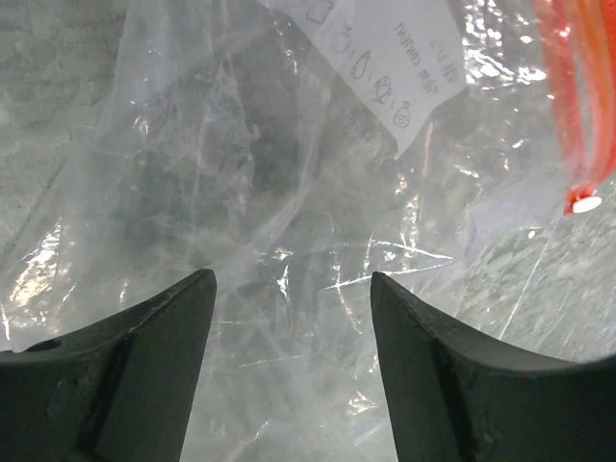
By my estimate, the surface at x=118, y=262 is 16.2 cm from the camera.
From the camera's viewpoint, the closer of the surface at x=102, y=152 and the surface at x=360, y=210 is the surface at x=102, y=152.
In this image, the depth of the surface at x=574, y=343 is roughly 41.0 cm.
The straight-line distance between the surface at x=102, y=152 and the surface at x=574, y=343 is 48.2 cm.
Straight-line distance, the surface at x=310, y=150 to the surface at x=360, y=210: 4.8 cm.
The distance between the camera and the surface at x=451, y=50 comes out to 19.6 cm.
